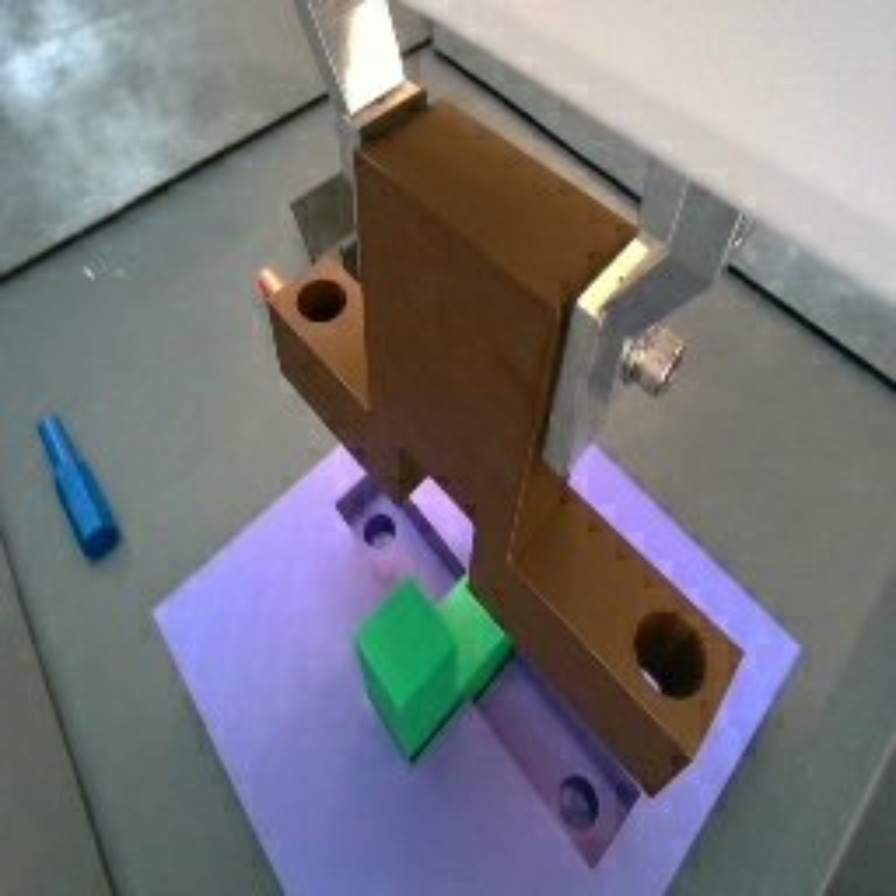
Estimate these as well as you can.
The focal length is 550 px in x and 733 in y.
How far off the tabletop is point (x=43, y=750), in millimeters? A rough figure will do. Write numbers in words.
Sixteen millimetres
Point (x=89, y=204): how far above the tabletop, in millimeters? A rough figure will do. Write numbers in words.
Sixteen millimetres
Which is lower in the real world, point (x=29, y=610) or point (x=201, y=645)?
Point (x=29, y=610)
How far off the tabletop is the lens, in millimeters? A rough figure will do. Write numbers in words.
Three hundred twelve millimetres
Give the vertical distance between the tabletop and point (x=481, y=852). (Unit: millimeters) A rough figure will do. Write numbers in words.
Fifty-three millimetres
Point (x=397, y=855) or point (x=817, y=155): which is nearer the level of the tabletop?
Point (x=397, y=855)
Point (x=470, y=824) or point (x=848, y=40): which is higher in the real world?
Point (x=848, y=40)
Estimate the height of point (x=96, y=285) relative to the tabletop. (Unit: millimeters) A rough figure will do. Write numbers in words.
Zero millimetres
